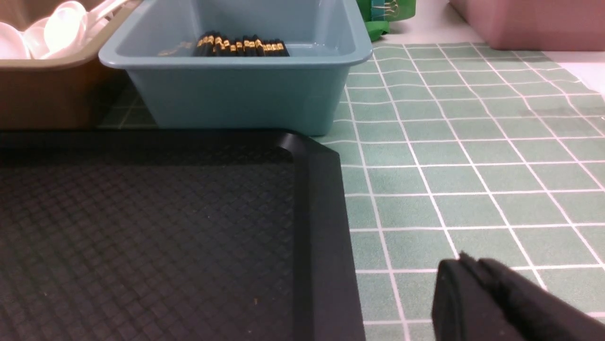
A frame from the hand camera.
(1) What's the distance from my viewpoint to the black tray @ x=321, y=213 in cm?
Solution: around 28.4 centimetres
